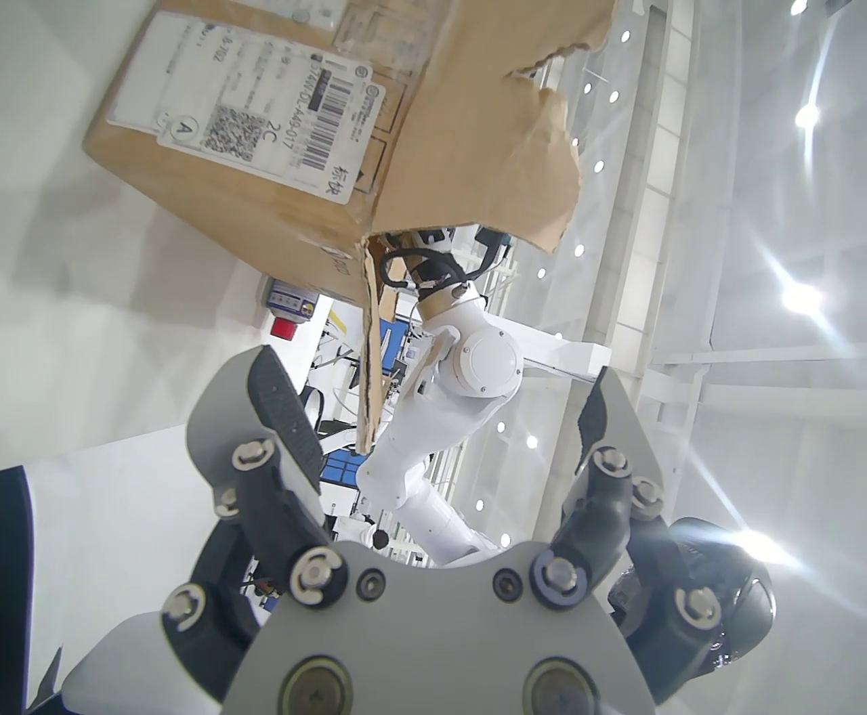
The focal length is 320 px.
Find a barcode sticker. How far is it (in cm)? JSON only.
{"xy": [287, 112], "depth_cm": 16.7}
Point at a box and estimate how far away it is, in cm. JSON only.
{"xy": [242, 115], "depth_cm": 16.3}
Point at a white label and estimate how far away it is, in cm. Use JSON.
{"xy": [320, 13], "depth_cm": 17.2}
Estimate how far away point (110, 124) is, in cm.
15.2
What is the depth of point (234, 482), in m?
0.08
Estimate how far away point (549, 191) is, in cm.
12.5
